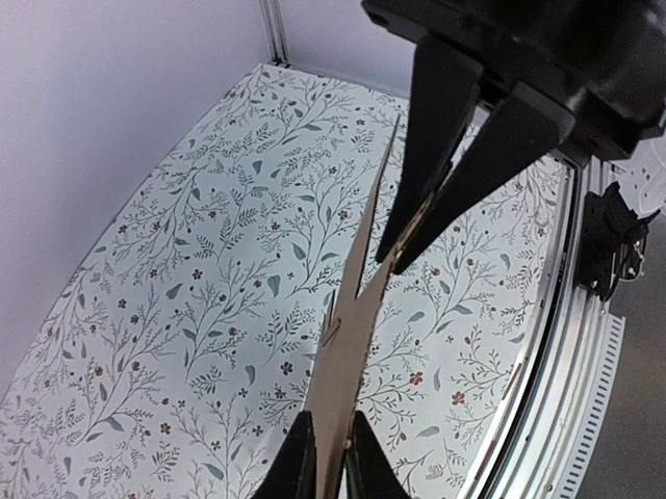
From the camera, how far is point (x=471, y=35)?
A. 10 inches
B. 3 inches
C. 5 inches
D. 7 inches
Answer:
B.
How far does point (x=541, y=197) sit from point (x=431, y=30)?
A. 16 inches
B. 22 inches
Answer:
B.
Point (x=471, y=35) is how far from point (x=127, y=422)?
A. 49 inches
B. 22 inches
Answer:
B.
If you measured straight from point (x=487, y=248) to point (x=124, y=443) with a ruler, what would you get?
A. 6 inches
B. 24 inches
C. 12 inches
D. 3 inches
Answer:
B.
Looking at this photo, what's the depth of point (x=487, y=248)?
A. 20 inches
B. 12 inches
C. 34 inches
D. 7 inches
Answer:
A.
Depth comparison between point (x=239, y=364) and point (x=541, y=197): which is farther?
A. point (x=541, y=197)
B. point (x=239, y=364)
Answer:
A.
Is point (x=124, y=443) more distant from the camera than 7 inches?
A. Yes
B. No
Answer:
A.
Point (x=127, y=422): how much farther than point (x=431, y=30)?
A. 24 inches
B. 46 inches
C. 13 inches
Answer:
C.
